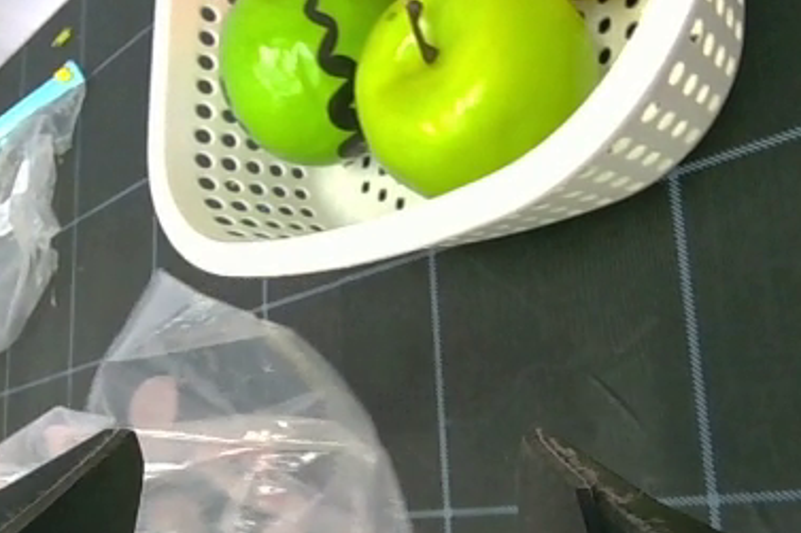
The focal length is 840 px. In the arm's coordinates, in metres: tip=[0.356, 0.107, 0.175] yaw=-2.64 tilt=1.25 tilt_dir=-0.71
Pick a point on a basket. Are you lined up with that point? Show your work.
Basket: pixel (245, 213)
Where the gripper would land if it went straight down: (703, 490)
Gap right in the image: about -0.157 m
Gap up in the image: about 0.119 m
Image right, in the arm's axes = (cos(yaw), sin(yaw)) = (cos(-2.64), sin(-2.64)) = (-0.877, -0.481)
Image up, in the arm's axes = (-sin(yaw), cos(yaw)) = (0.481, -0.877)
Move = gap right * image right + gap up * image up = -0.157 * (-0.877, -0.481) + 0.119 * (0.481, -0.877) = (0.195, -0.029) m
Goal = tip + move = (0.356, 0.107) + (0.195, -0.029) = (0.551, 0.078) m
Distance to move = sqrt(0.195^2 + (-0.029)^2) = 0.197 m
Lined up (within 0.02 m)? 0.197 >= 0.02, so no
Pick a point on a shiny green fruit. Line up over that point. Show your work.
Shiny green fruit: pixel (298, 28)
Where the gripper would land if it went straight down: (703, 490)
Gap right in the image: about -0.097 m
Gap up in the image: about 0.167 m
Image right, in the arm's axes = (cos(yaw), sin(yaw)) = (cos(-2.64), sin(-2.64)) = (-0.877, -0.481)
Image up, in the arm's axes = (-sin(yaw), cos(yaw)) = (0.481, -0.877)
Move = gap right * image right + gap up * image up = -0.097 * (-0.877, -0.481) + 0.167 * (0.481, -0.877) = (0.165, -0.100) m
Goal = tip + move = (0.356, 0.107) + (0.165, -0.100) = (0.521, 0.007) m
Distance to move = sqrt(0.165^2 + (-0.100)^2) = 0.193 m
Lined up before the move (within 0.02 m)? 0.193 >= 0.02, so no
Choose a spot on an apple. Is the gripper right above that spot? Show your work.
Apple: pixel (476, 64)
Where the gripper would land if it went straight down: (703, 490)
Gap right in the image: about -0.024 m
Gap up in the image: about 0.124 m
Image right, in the arm's axes = (cos(yaw), sin(yaw)) = (cos(-2.64), sin(-2.64)) = (-0.877, -0.481)
Image up, in the arm's axes = (-sin(yaw), cos(yaw)) = (0.481, -0.877)
Move = gap right * image right + gap up * image up = -0.024 * (-0.877, -0.481) + 0.124 * (0.481, -0.877) = (0.081, -0.097) m
Goal = tip + move = (0.356, 0.107) + (0.081, -0.097) = (0.437, 0.010) m
Distance to move = sqrt(0.081^2 + (-0.097)^2) = 0.126 m
Lined up (within 0.02 m)? 0.126 >= 0.02, so no
